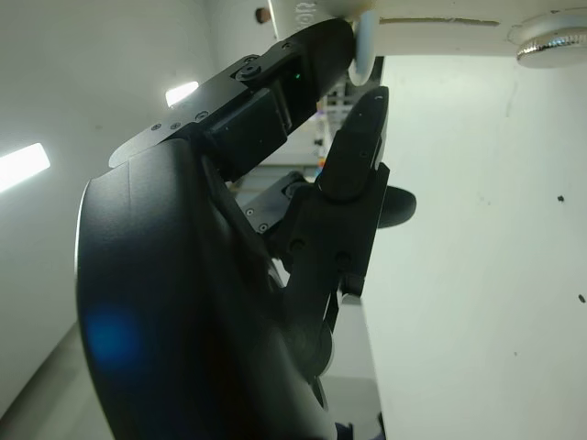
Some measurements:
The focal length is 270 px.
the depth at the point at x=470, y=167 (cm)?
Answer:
26.3 cm.
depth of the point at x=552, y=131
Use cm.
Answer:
17.3 cm.
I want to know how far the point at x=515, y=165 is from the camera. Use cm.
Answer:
20.6 cm.
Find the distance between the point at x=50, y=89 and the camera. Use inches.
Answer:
80.5 in.
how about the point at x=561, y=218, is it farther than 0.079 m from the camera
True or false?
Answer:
True.
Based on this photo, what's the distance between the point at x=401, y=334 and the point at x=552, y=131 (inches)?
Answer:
15.4 in.
